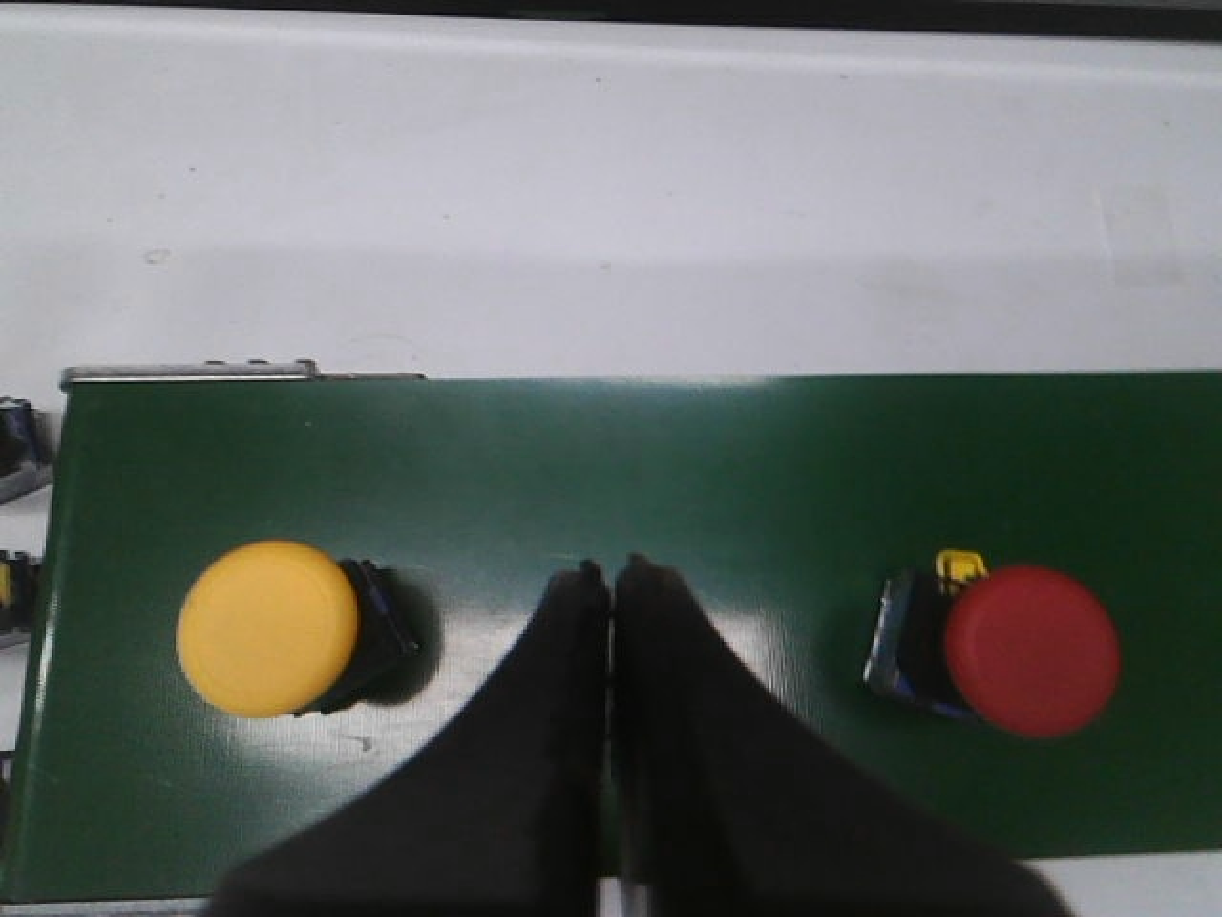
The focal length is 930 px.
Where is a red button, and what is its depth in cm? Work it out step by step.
Pixel: (1033, 644)
Opposite edges: (1032, 566), (1032, 736)
Size in pixels = 736 - 566 = 170 px
Actual size ~ 3.7 cm
Distance from the camera = focal length * actual size / size in pixels = 930 * 3.7 / 170 = 20.2 cm
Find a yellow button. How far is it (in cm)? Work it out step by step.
Pixel: (270, 621)
Opposite edges: (178, 629), (358, 629)
Size in pixels = 358 - 178 = 180 px
Actual size ~ 3.8 cm
Distance from the camera = focal length * actual size / size in pixels = 930 * 3.8 / 180 = 19.6 cm
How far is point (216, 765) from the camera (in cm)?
26.0
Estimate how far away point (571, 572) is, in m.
0.119
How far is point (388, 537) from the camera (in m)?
0.279
